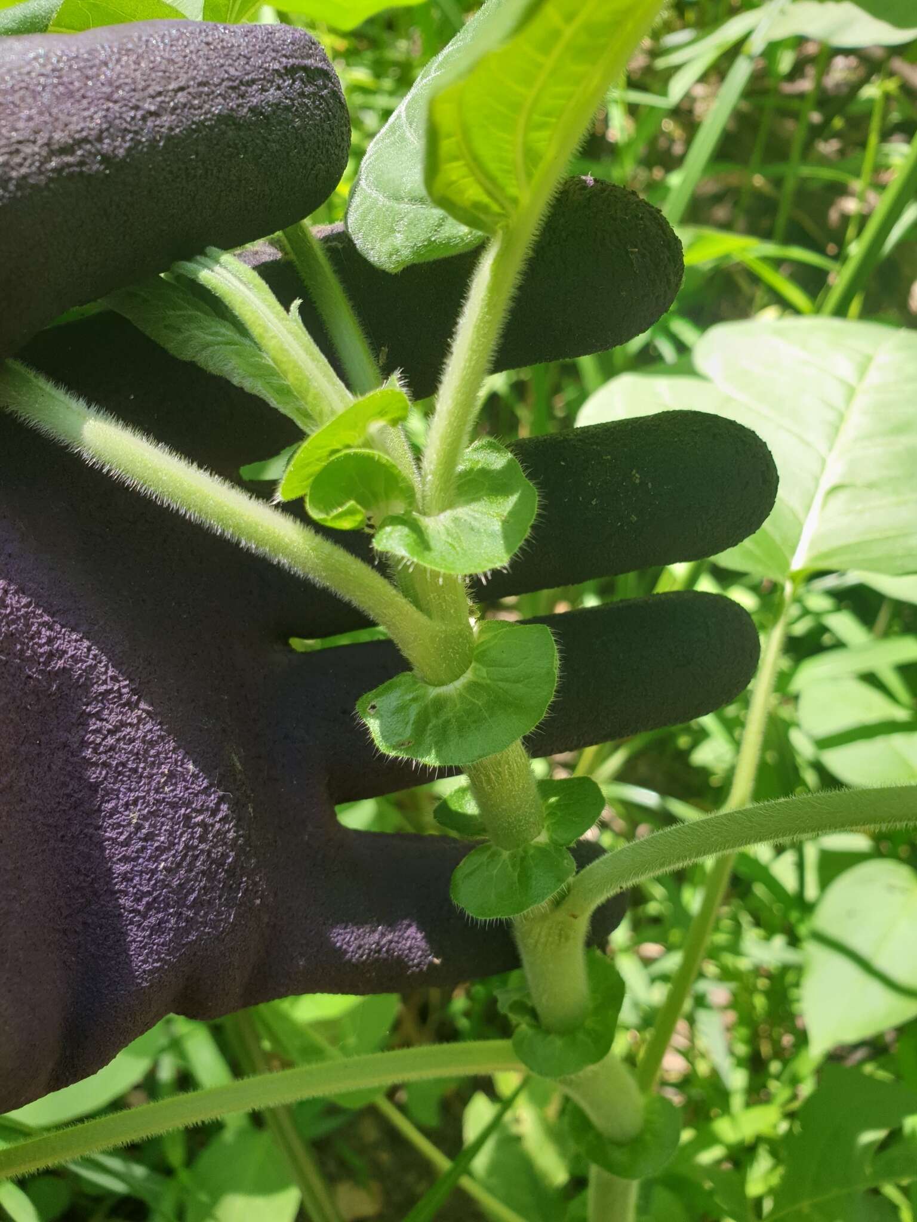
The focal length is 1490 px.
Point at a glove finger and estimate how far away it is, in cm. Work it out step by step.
Pixel: (586, 707)
Opposite edges: (270, 733), (754, 645)
Size in the image = √((754 - 270)² + (733 - 645)²) = 492 px
Real size ≈ 8.6 cm
Distance = focal length · real size / size in the image = 1490 · 8.6 / 492 = 26.0 cm
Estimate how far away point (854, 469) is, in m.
0.328
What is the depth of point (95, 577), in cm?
23.1
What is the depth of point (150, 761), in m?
0.230
